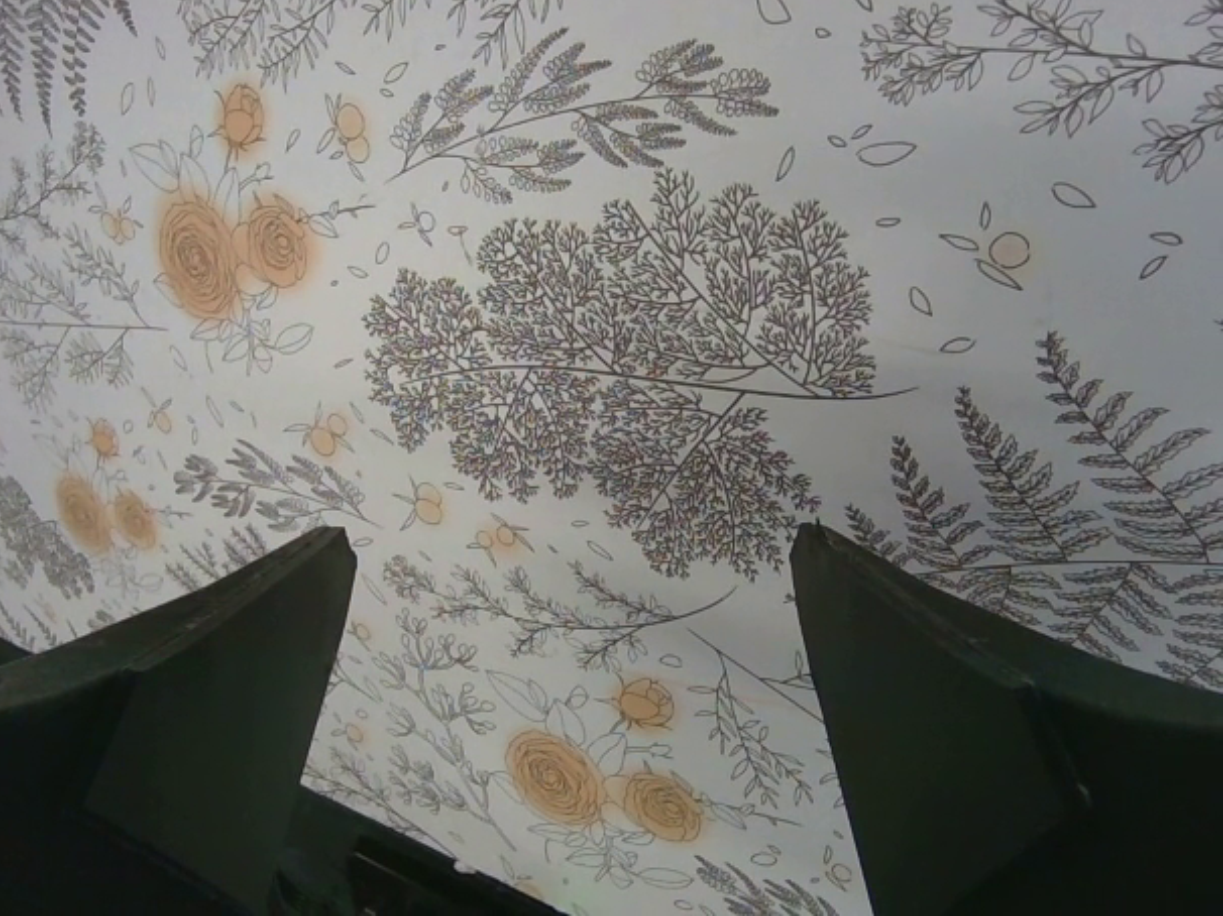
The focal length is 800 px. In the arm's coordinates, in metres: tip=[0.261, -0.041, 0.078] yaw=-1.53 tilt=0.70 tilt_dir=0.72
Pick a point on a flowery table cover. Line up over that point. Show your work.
Flowery table cover: pixel (618, 352)
Going straight down, the gripper lands at: (697, 435)
Error right in the picture: about -0.022 m
Error up in the picture: about 0.019 m
Picture right, in the arm's axes = (cos(yaw), sin(yaw)) = (cos(-1.53), sin(-1.53)) = (0.041, -0.999)
Picture up, in the arm's axes = (-sin(yaw), cos(yaw)) = (0.999, 0.041)
Move = error right * picture right + error up * picture up = -0.022 * (0.041, -0.999) + 0.019 * (0.999, 0.041) = (0.018, 0.023) m
New position = tip + move = (0.261, -0.041) + (0.018, 0.023) = (0.279, -0.018) m
Length of the move = sqrt(0.018^2 + 0.023^2) = 0.029 m
Lined up before the move (within 0.02 m)? 0.029 >= 0.02, so no
